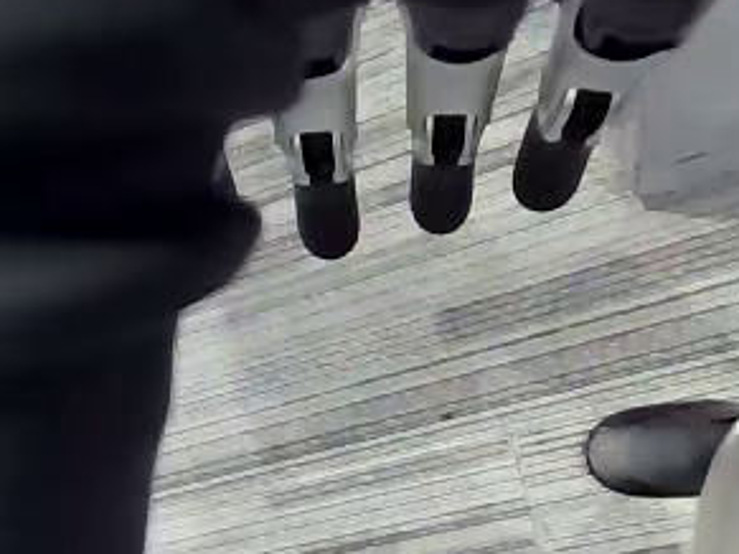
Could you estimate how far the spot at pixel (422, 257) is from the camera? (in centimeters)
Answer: 66.9 cm
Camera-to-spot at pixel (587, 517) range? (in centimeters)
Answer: 58.5 cm
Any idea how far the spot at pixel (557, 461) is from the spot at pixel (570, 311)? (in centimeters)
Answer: 12.0 cm
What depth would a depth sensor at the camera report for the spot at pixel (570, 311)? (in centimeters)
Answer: 61.9 cm
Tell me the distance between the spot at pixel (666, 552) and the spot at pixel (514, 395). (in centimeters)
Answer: 16.4 cm
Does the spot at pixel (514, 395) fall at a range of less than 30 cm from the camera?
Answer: no
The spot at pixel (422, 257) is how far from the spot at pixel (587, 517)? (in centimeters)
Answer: 25.2 cm
